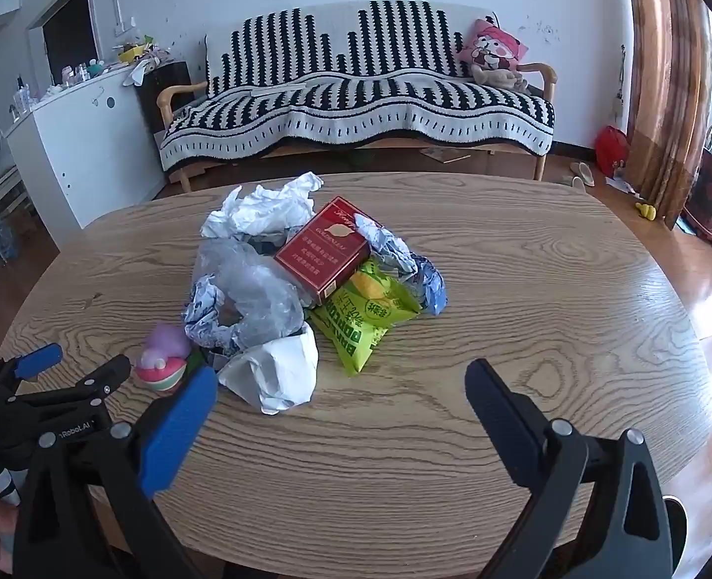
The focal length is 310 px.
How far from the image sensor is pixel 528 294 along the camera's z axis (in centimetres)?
29.6

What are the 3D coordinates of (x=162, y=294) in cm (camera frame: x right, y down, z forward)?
(-24.5, 0.8, 33.2)

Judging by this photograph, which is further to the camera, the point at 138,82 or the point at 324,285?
the point at 138,82

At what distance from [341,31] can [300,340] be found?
161.3cm

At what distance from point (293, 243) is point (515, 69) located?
4.874 ft

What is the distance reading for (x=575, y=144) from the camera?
5.221ft

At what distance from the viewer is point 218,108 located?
1005 millimetres

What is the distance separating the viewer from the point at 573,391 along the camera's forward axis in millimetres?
214

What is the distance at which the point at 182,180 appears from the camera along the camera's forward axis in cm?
119.3

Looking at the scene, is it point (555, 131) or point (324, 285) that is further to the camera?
point (555, 131)

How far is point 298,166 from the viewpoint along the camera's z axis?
5.139 feet

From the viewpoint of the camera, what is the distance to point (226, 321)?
0.831ft

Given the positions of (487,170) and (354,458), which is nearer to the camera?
(354,458)

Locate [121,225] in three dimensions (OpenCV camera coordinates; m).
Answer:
(-0.479, -0.128, 0.480)

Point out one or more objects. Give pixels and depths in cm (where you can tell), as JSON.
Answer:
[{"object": "green snack bag", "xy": [365, 323], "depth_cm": 24.3}, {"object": "red box", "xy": [322, 253], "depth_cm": 25.4}, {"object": "oval wooden table", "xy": [538, 303], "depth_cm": 28.7}, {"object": "clear plastic bag", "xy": [250, 288]}, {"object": "crumpled white bag", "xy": [275, 373], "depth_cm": 19.3}]

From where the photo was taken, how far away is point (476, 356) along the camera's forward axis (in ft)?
0.830

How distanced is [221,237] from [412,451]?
0.263 metres

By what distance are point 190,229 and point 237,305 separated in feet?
0.862
